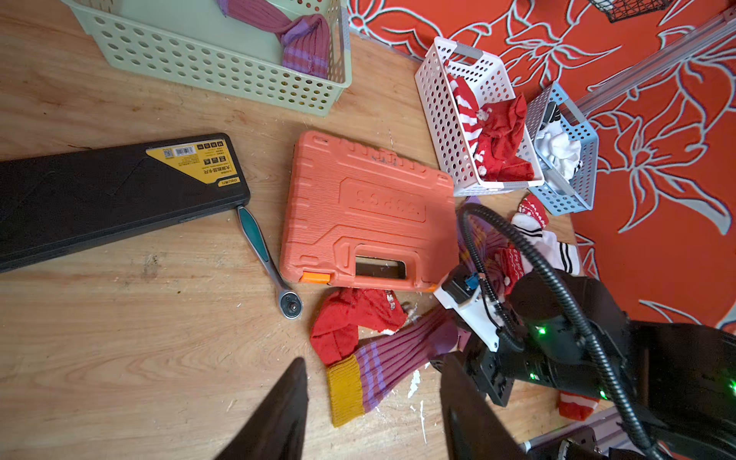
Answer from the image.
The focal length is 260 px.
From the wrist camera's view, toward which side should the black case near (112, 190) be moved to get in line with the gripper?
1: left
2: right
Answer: 2
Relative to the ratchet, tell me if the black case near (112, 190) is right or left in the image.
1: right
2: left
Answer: 2
